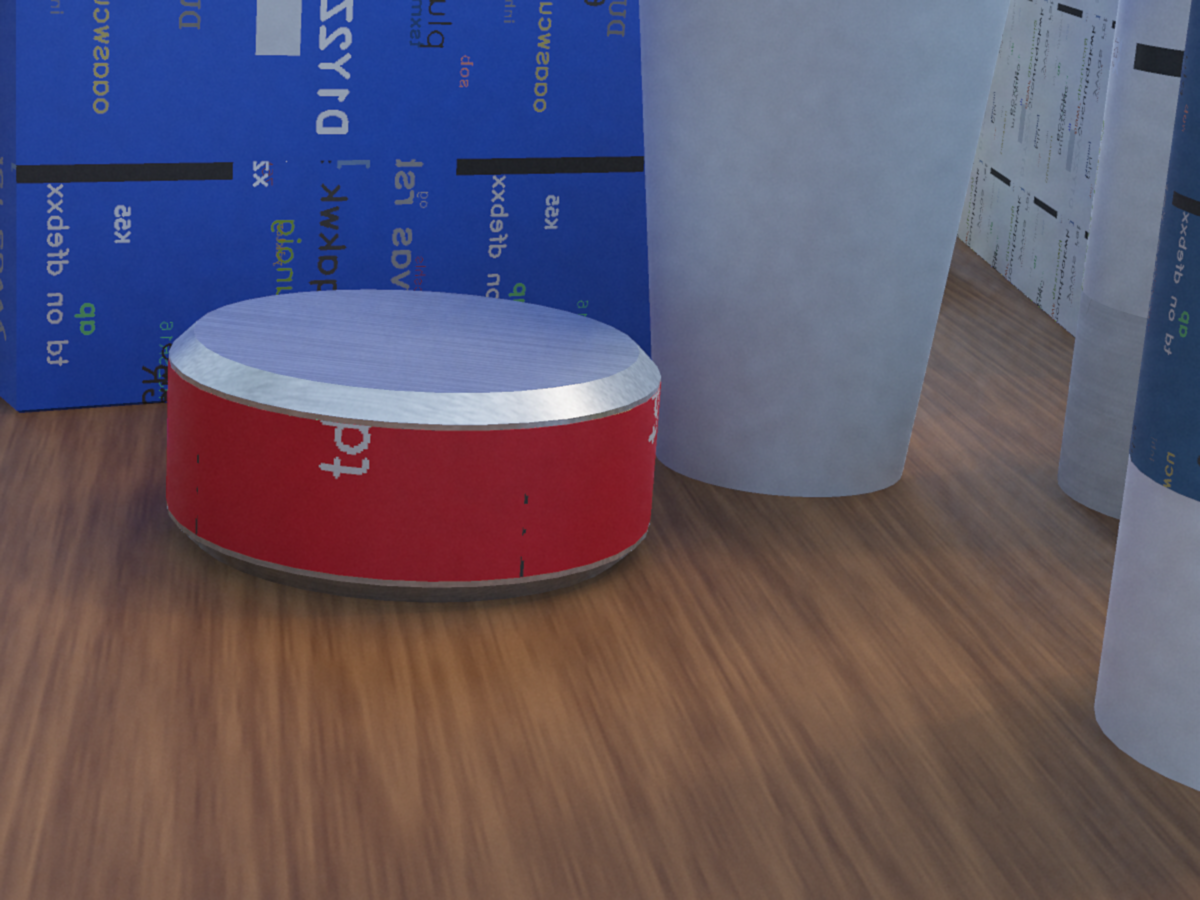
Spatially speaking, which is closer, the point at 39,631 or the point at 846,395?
the point at 39,631

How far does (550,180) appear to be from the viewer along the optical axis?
49.8 centimetres

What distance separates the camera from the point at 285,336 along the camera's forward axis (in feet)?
1.249

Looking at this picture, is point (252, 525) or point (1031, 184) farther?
point (1031, 184)

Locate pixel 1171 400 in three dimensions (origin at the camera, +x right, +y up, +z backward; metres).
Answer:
(0.079, 0.007, -0.307)

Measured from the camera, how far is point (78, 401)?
17.98 inches

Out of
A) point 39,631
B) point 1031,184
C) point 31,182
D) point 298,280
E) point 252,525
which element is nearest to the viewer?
point 39,631

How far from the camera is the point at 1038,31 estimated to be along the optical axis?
643mm

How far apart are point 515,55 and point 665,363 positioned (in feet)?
0.289

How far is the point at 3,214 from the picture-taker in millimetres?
448

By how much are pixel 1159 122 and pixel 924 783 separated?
0.539 ft

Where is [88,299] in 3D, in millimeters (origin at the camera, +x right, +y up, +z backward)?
(-103, 30, -452)

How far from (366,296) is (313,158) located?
6.3cm

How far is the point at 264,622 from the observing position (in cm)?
34.7

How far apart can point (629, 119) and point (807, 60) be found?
10.7 cm

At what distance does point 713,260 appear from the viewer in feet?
1.383

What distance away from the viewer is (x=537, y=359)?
377mm
